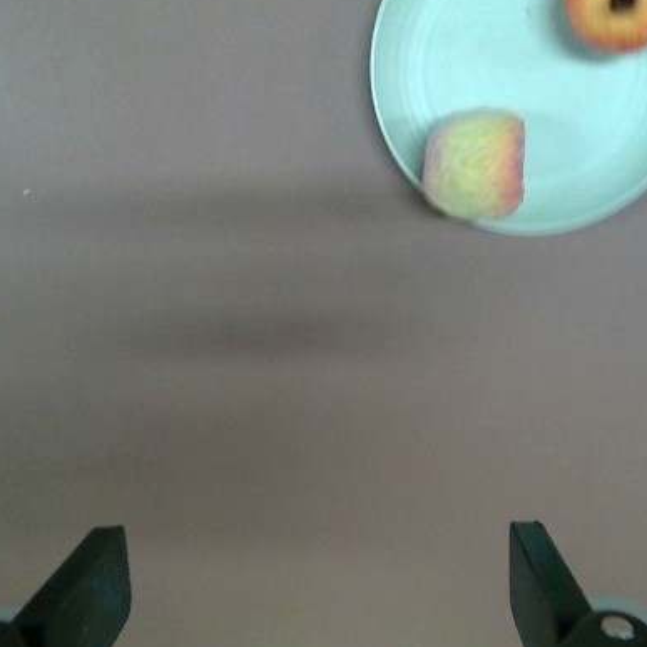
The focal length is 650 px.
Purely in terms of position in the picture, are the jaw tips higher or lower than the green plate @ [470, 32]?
lower
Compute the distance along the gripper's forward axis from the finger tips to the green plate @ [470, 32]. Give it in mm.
310 mm
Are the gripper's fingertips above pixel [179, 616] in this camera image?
yes
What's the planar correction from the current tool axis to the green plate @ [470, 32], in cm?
8.9 cm right, 21.0 cm up
